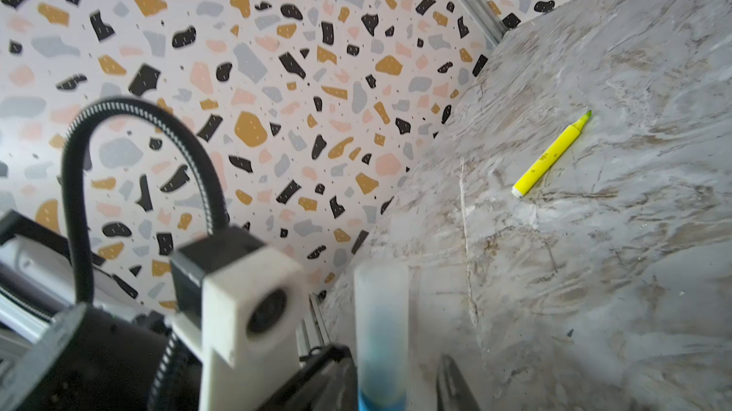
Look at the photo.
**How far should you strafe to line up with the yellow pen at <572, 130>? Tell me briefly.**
Approximately 20.7 cm right.

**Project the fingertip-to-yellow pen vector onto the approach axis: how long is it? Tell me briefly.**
Looks like 29.8 cm.

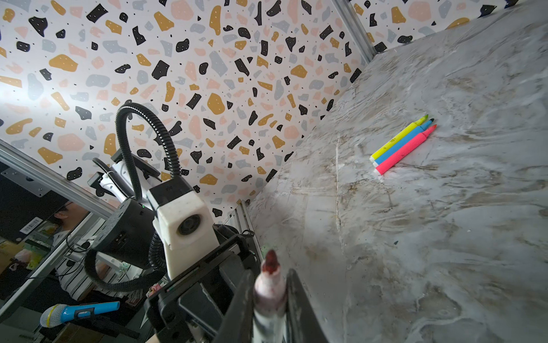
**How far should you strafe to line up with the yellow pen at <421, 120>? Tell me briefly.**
Approximately 28.8 cm right.

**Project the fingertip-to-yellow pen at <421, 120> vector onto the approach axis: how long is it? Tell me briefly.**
Looks like 29.5 cm.

